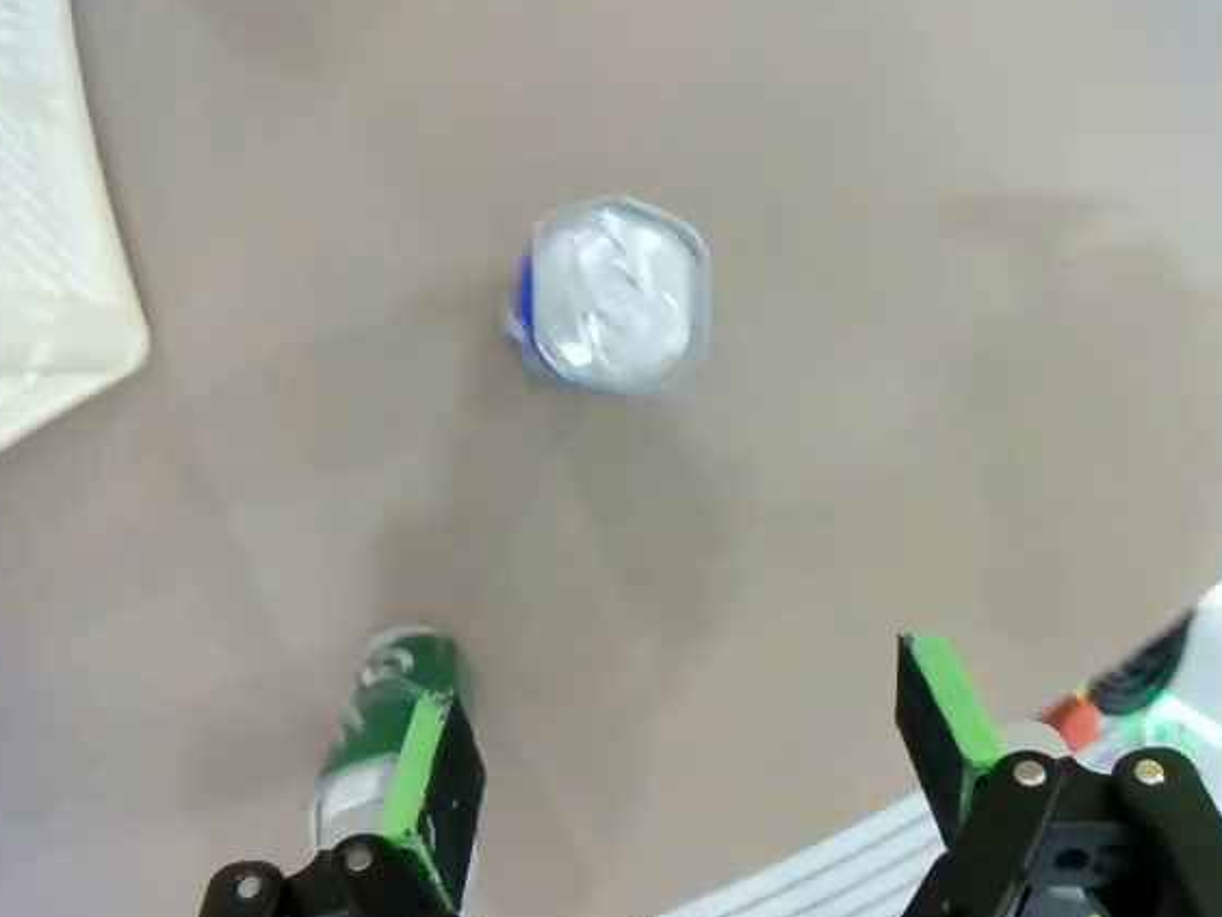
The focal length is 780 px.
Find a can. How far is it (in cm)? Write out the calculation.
Position in the image: (609, 302)
Endpoints: (522, 265), (707, 326)
Apparent size = √((707 - 522)² + (326 - 265)²) = 195 px
True size ≈ 5.4 cm
Distance from the camera = focal length × true size / apparent size = 780 × 5.4 / 195 = 21.6 cm
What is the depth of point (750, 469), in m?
0.36
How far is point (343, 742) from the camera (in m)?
0.24
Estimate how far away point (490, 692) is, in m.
0.34
